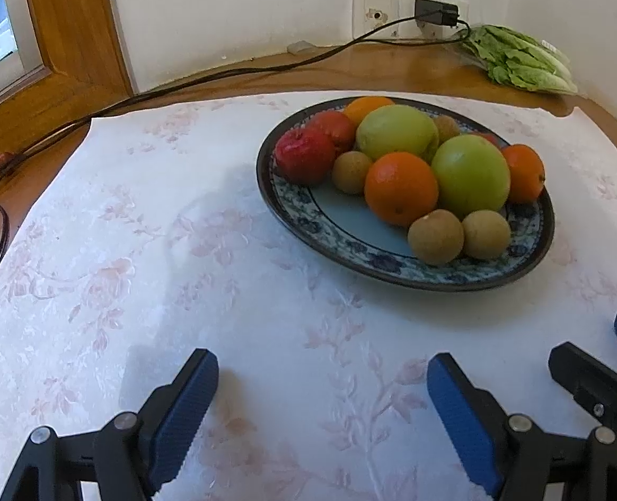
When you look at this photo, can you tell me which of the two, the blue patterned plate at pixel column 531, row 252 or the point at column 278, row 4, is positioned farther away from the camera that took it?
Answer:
the point at column 278, row 4
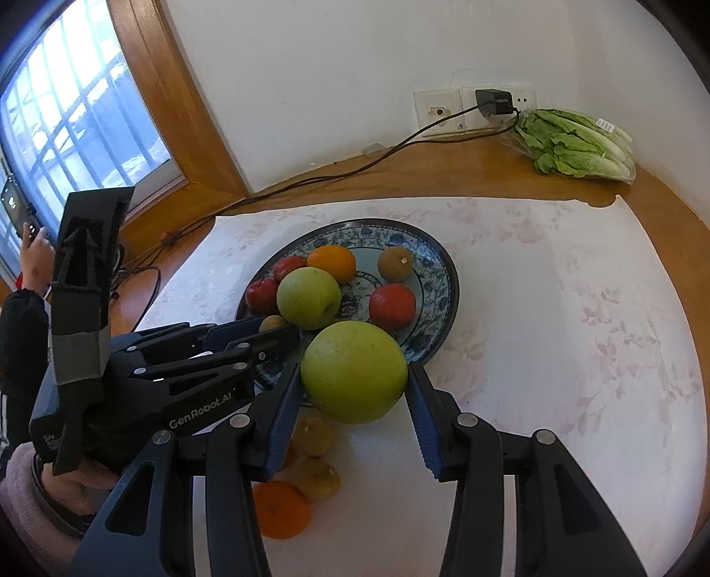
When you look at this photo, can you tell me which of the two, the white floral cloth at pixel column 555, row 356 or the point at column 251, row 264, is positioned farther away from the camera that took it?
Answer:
the point at column 251, row 264
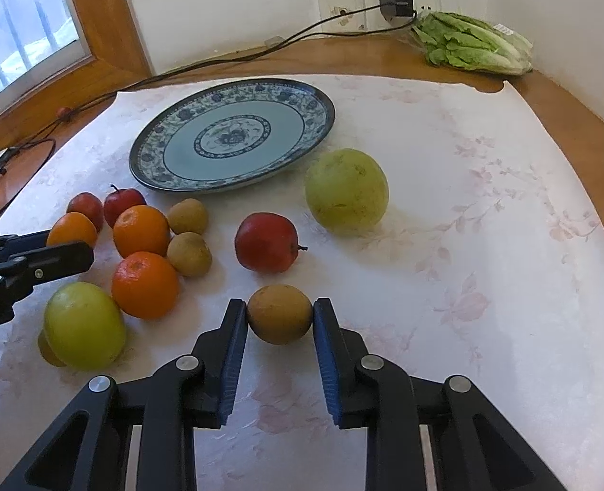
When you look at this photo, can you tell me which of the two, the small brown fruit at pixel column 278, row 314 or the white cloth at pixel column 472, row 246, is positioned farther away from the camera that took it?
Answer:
the white cloth
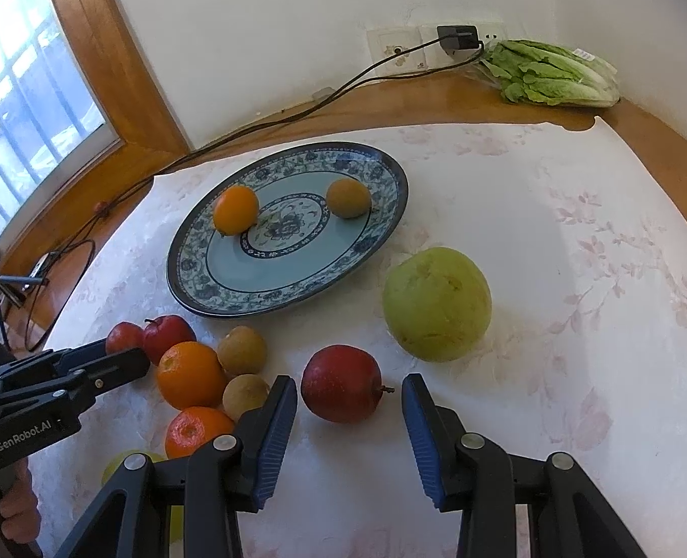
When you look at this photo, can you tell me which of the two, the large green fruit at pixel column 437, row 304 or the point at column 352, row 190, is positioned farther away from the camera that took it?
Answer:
the point at column 352, row 190
